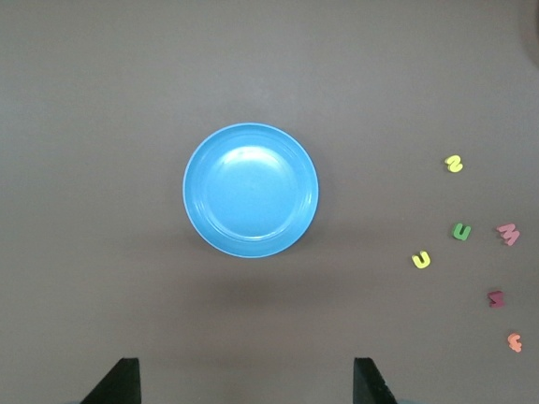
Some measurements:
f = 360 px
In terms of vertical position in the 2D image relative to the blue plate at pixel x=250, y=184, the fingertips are further down.
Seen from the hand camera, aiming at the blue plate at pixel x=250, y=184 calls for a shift up.
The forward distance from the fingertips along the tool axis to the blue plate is 0.391 metres.
